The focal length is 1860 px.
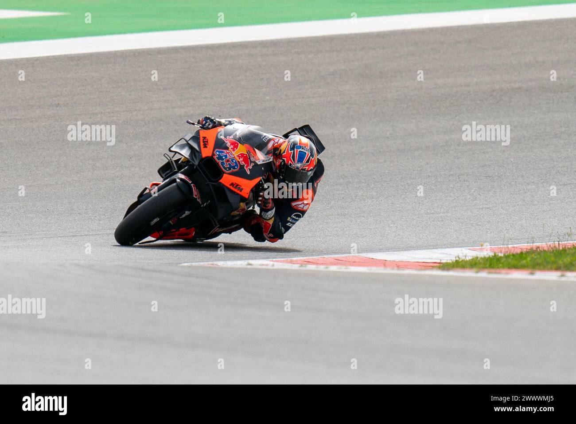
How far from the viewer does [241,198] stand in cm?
1925

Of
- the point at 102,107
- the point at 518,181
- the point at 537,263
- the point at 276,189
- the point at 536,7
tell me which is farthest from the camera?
the point at 536,7

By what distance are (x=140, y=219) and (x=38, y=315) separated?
20.3 feet

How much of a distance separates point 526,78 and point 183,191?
23037 mm

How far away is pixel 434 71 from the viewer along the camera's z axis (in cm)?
4122

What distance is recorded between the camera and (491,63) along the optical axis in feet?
138

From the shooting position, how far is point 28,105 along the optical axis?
119ft

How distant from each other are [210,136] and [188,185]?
60 centimetres

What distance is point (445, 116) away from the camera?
1446 inches

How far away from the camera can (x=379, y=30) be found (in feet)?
148

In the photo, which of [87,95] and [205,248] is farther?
[87,95]

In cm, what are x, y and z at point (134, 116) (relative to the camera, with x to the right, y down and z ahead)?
(-296, -183, 3591)

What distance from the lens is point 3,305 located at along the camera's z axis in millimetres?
13531

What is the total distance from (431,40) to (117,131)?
11.8 m

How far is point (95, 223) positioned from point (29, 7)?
1216 inches

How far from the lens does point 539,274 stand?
15.6m

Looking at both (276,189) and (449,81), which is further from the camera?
(449,81)

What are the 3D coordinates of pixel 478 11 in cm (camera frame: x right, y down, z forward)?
(511, -539, 5009)

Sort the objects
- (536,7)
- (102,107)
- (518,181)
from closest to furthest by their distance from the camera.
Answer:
(518,181) < (102,107) < (536,7)

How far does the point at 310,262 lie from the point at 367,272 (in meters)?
1.40

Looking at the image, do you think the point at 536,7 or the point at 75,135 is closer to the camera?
the point at 75,135

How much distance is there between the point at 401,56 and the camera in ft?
139
